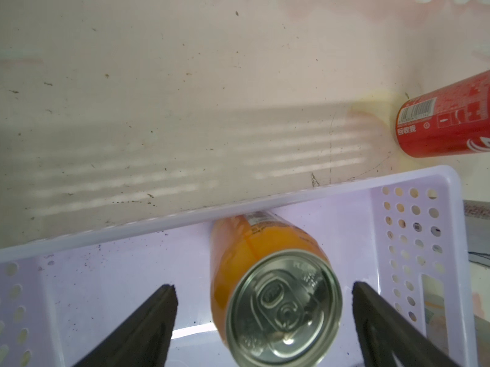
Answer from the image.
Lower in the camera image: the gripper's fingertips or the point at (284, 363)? the point at (284, 363)
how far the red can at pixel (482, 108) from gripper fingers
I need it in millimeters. about 210 millimetres
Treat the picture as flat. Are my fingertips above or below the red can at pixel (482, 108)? below
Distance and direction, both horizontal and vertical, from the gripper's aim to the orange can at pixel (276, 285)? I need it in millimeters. right: 5 millimetres, up: 8 millimetres
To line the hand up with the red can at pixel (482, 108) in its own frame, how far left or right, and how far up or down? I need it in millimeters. right: 171 millimetres, up: 61 millimetres
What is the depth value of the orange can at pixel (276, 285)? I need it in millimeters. about 90 millimetres
